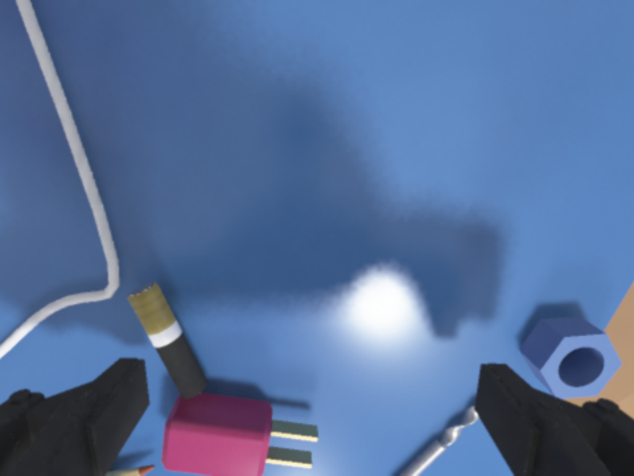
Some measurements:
[INFO] the nut seen at (580,365) horizontal offset from tool tip: 103 millimeters right
[INFO] the battery seen at (168,339) horizontal offset from tool tip: 50 millimeters left
[INFO] the spot at pixel (399,368) horizontal offset from tool tip: 35 millimeters right
[INFO] the drill bit seen at (439,444) horizontal offset from tool tip: 52 millimeters right
